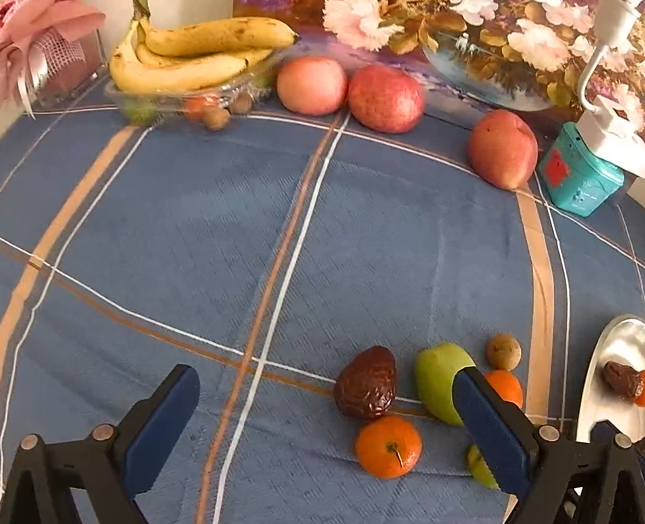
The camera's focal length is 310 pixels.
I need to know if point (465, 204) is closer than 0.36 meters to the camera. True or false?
true
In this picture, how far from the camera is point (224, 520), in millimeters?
123 millimeters
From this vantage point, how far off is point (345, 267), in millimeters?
209 millimeters
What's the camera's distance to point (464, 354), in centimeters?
15.6 centimeters
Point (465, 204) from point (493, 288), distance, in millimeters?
82 millimeters
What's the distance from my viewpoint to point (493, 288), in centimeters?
20.9 centimeters
